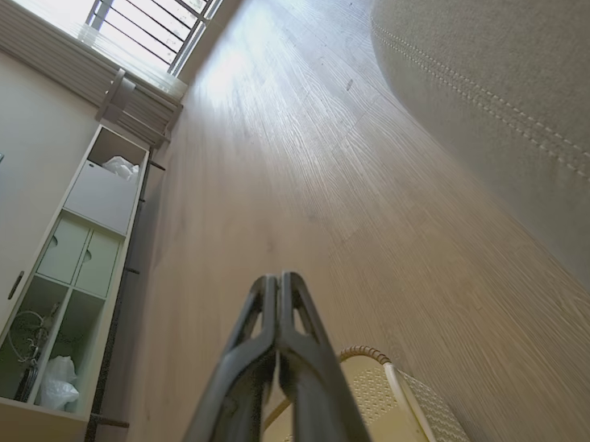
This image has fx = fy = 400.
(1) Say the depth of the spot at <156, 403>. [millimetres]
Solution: 1264 mm.
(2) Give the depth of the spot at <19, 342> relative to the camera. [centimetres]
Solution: 145.6 cm.
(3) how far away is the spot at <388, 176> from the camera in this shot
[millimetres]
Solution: 817 mm.
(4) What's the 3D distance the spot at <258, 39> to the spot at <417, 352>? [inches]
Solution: 78.2 in.
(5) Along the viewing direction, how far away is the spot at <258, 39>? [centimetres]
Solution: 214.9 cm.
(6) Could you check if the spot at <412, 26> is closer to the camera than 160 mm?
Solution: No.
